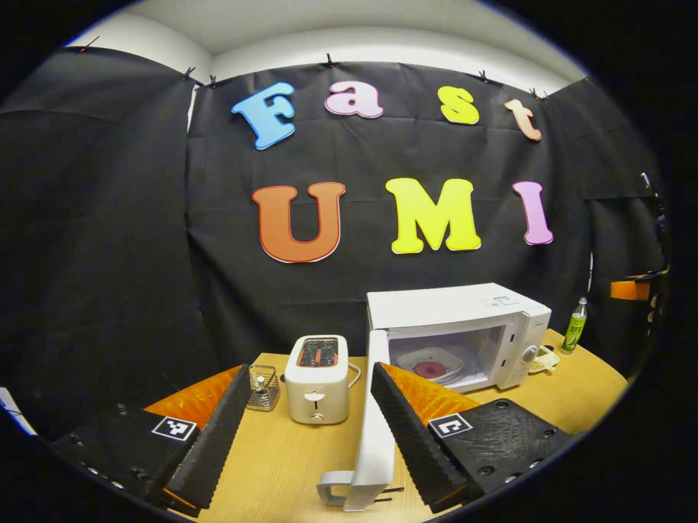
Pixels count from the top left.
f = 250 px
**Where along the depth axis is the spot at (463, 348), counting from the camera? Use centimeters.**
59.2

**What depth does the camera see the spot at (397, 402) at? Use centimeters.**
10.0

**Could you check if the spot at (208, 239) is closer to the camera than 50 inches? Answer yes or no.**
yes

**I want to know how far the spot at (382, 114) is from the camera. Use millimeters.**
765

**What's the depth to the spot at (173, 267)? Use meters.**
0.658

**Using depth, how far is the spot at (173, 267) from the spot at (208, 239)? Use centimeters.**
16.8

